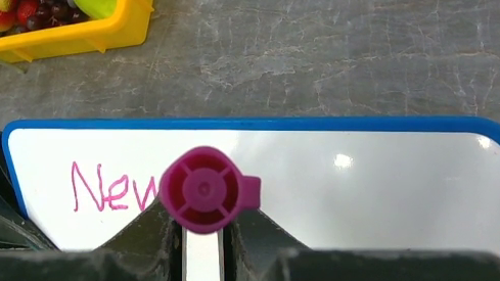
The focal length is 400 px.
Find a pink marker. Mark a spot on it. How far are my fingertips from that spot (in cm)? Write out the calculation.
Where the fingertips would meet: at (202, 180), depth ≈ 14.9 cm
Pink marker: at (205, 191), depth ≈ 8.1 cm
Ahead = object depth − fingertip depth = 8.1 − 14.9 = -6.8 cm
Right of the fingertips ≈ 0.1 cm
Down from the fingertips ≈ -0.6 cm
Total distance = √(ahead² + right² + down²) = √((-6.8)² + 0.1² + (-0.6)²) = 6.8 cm
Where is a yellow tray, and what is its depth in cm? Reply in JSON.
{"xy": [123, 29], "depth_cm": 41.3}
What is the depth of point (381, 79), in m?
0.320
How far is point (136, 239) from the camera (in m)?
0.086
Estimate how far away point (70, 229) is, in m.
0.279
